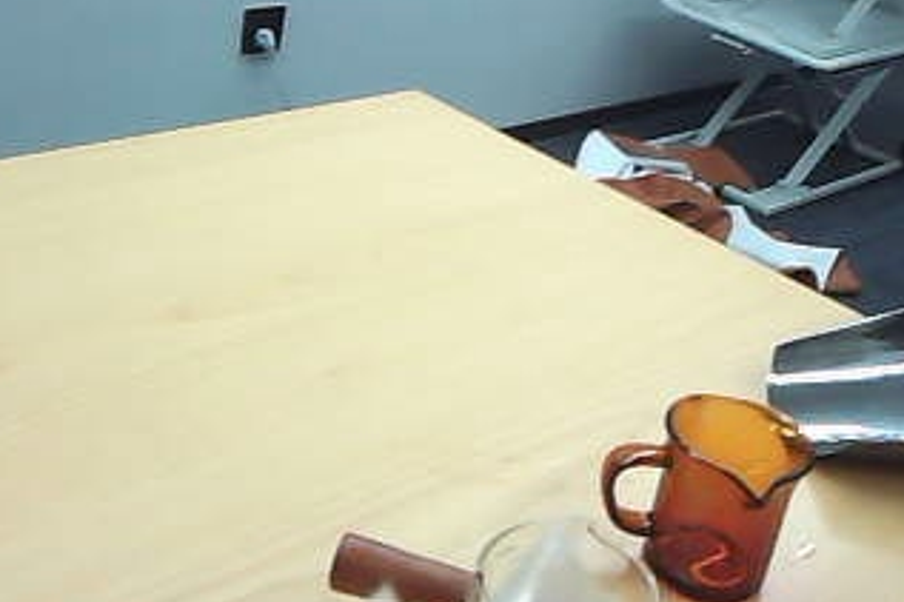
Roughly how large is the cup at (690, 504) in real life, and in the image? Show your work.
Physical size ~ 7.3 cm
Endpoints: (661, 575), (733, 401)
Apparent size = sqrt((733 - 661)**2 + (575 - 401)**2) = 188 px
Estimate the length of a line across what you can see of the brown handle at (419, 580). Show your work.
Physical size ~ 4.7 cm
Endpoints: (335, 559), (476, 594)
Apparent size = sqrt((476 - 335)**2 + (594 - 559)**2) = 145 px
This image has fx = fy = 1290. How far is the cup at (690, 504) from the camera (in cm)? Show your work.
Distance from the camera = focal length * physical size / apparent size = 1290 * 7.3 / 188 = 50.1 cm
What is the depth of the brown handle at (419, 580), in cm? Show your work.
Distance from the camera = focal length * physical size / apparent size = 1290 * 4.7 / 145 = 41.8 cm
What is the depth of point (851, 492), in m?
0.594
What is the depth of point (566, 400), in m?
0.617
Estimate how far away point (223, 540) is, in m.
0.483
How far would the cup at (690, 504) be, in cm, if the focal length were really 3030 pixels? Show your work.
Distance from the camera = focal length * physical size / apparent size = 3030 * 7.3 / 188 = 117.7 cm
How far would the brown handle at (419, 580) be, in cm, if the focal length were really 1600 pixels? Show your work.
Distance from the camera = focal length * physical size / apparent size = 1600 * 4.7 / 145 = 51.9 cm
